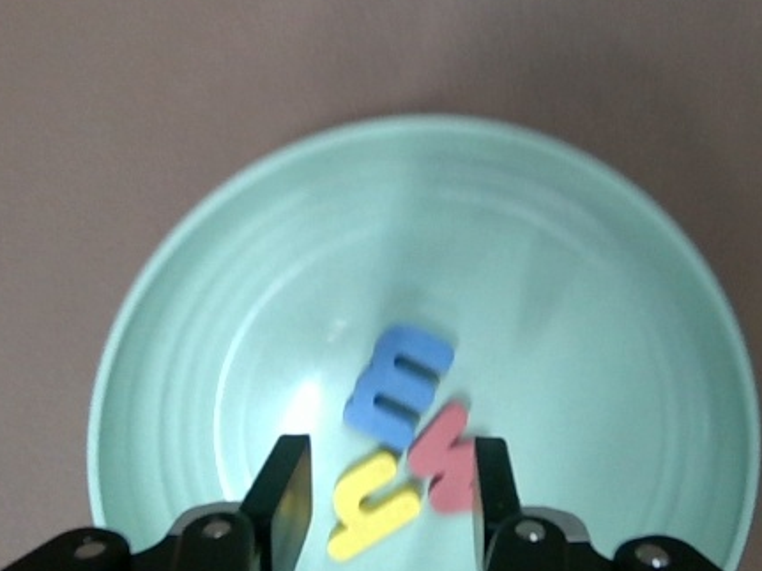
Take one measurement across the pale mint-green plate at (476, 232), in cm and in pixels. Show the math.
Actual span ≈ 19.4 cm
Edge pixels: (88, 475), (721, 297)
Apparent span = sqrt((721 - 88)^2 + (475 - 297)^2) = 658 px
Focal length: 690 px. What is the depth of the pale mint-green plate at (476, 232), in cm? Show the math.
Depth = focal length * actual span / apparent span = 690 * 19.4 / 658 = 20.3 cm
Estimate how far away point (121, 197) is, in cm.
22.4
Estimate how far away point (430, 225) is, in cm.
22.1
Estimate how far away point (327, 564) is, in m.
0.227
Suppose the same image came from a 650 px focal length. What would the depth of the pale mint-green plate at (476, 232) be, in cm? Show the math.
Depth = focal length * actual span / apparent span = 650 * 19.4 / 658 = 19.2 cm
